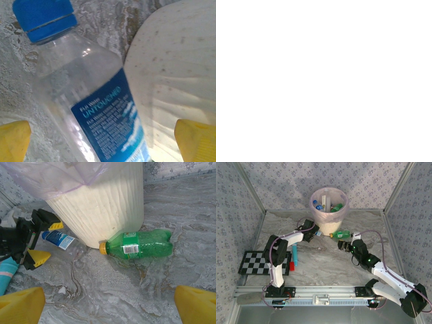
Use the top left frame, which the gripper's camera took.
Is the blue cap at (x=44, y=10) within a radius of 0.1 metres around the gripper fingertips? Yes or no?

yes

